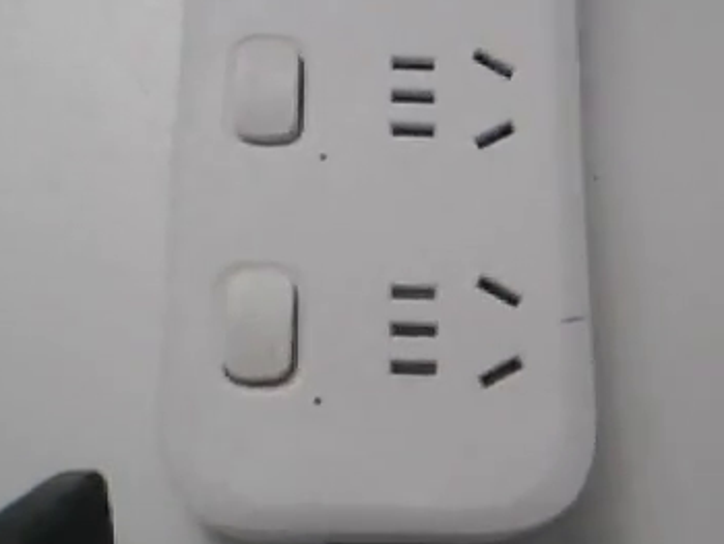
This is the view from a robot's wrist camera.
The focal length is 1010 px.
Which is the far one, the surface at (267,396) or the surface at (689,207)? The surface at (689,207).
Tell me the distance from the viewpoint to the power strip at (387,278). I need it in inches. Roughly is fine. It's 7 inches away.
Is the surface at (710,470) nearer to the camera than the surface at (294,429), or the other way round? That would be the surface at (294,429).
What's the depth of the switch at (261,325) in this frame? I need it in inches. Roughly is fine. About 7 inches from the camera.
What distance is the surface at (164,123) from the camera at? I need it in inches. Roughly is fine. Its depth is about 8 inches.
